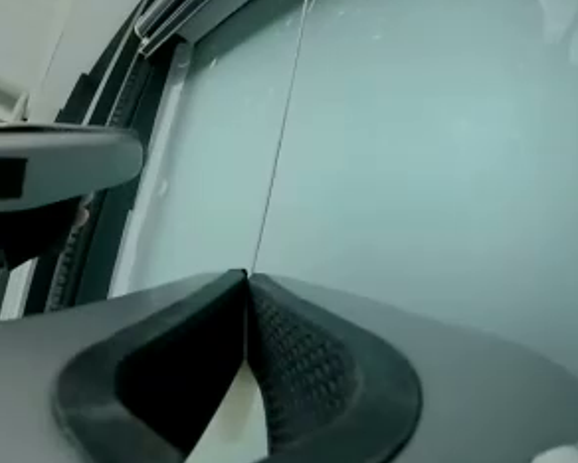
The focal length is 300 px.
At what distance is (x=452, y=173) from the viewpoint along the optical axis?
191 millimetres

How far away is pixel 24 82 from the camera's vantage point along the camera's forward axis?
252.8 cm

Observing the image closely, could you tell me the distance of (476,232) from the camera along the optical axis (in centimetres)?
17.7

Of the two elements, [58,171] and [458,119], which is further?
[458,119]

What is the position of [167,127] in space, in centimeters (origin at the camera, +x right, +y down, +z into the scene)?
(-23.8, -19.3, 52.4)

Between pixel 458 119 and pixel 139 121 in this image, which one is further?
pixel 139 121

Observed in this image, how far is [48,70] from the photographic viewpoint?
212.7 cm

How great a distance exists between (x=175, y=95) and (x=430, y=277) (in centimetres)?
56.6

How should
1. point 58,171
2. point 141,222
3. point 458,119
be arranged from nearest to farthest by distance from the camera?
point 58,171 < point 458,119 < point 141,222

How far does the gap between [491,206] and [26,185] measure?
0.24 meters

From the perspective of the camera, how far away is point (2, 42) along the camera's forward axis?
1816 millimetres

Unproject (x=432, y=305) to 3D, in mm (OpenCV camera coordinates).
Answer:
(88, 49, 187)

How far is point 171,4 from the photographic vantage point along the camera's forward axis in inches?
17.68

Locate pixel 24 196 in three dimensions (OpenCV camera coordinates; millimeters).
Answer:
(-110, -6, 99)

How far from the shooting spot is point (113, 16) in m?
1.47

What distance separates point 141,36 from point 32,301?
2.012 ft

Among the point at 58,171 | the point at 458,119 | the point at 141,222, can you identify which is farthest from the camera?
the point at 141,222

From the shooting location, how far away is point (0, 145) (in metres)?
0.09

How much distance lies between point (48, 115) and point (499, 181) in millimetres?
4388

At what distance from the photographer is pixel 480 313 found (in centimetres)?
16.9

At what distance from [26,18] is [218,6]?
2.79 m

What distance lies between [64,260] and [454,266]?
1.811ft
